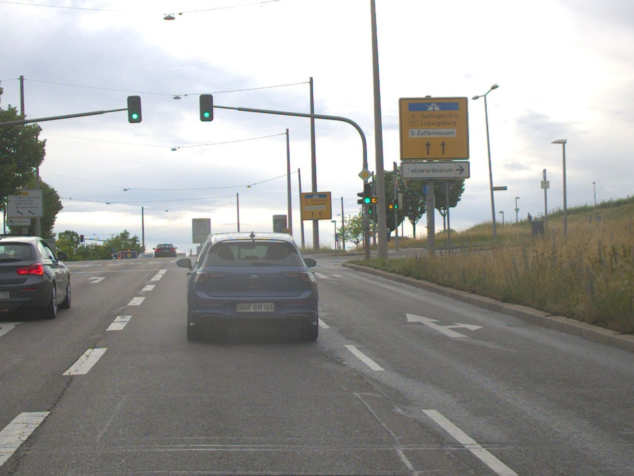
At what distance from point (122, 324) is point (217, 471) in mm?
12899

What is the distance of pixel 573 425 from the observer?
10.6 meters

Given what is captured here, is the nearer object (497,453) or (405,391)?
(497,453)

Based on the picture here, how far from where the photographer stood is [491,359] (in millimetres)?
15503

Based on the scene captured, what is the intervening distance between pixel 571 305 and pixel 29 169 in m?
43.0

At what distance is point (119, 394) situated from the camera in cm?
1245

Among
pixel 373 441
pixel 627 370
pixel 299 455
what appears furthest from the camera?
pixel 627 370

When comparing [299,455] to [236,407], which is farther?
[236,407]

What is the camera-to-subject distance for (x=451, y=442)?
978 cm

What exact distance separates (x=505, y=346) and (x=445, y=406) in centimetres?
568

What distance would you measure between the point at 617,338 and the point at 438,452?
8.68 m

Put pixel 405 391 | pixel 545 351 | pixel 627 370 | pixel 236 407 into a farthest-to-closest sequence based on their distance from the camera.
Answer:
pixel 545 351
pixel 627 370
pixel 405 391
pixel 236 407

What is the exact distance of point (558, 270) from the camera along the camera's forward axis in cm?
2373

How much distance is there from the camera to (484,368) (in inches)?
572

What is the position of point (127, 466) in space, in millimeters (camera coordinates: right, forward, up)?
(-1201, 8581, -1435)

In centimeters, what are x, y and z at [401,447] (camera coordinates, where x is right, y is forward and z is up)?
(59, 946, -144)

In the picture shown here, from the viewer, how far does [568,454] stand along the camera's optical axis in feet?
30.2

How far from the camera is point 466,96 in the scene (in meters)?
39.3

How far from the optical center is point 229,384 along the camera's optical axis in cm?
1358

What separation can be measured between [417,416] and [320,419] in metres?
0.81

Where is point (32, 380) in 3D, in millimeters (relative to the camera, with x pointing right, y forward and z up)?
(-2917, 13874, -1446)

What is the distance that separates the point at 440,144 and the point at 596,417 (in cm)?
2855

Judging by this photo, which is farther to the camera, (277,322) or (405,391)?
(277,322)
